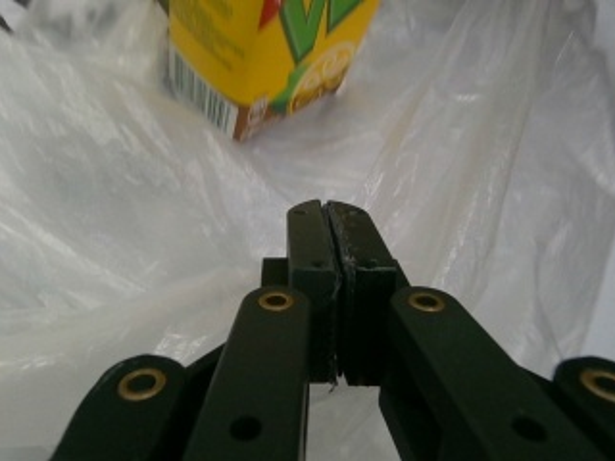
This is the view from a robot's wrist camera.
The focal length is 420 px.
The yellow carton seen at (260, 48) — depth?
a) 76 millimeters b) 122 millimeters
b
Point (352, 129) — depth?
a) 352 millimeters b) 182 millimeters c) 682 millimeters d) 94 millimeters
b
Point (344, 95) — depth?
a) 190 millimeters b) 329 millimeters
a
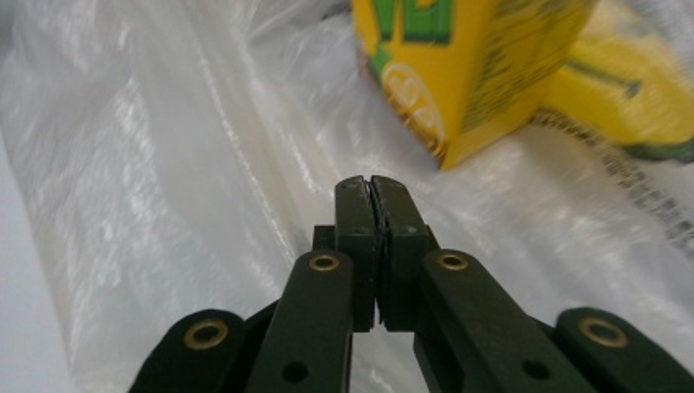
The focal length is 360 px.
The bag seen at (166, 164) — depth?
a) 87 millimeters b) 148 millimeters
b
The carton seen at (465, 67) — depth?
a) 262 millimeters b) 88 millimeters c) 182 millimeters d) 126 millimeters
b
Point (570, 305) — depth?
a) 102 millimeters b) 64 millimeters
a
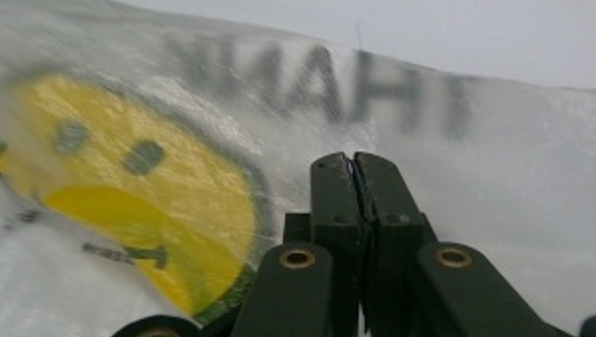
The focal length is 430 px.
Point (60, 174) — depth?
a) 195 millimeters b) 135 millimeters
b
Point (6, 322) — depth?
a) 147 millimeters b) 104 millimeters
a
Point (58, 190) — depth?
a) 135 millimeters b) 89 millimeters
a
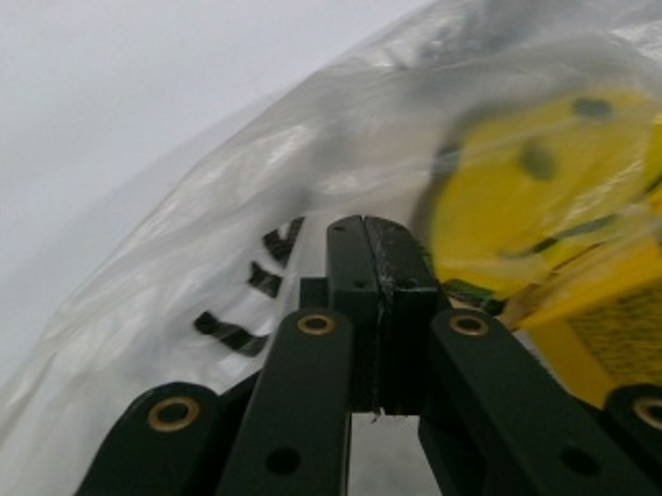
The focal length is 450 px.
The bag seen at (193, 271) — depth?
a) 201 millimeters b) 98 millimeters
b
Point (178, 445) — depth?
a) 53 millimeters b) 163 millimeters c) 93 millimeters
a
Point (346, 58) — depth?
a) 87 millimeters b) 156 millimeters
b
